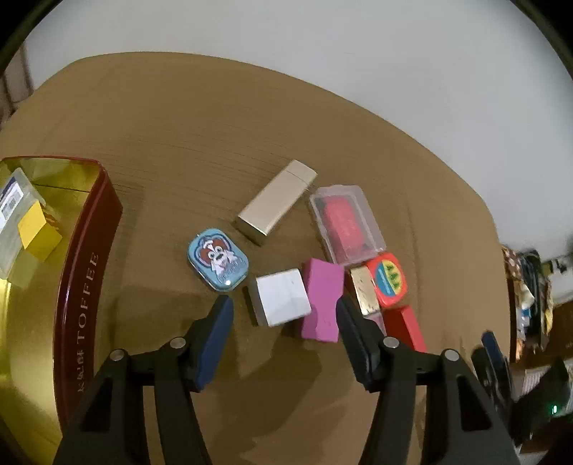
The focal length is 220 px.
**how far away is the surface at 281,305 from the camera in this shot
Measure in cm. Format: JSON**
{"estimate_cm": 12.7}

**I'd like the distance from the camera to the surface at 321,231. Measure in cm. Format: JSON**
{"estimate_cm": 17.4}

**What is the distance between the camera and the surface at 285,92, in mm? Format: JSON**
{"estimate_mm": 260}

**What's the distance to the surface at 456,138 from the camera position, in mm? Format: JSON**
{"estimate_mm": 313}

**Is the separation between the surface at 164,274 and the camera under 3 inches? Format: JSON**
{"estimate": false}

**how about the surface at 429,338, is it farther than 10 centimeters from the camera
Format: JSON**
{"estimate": true}

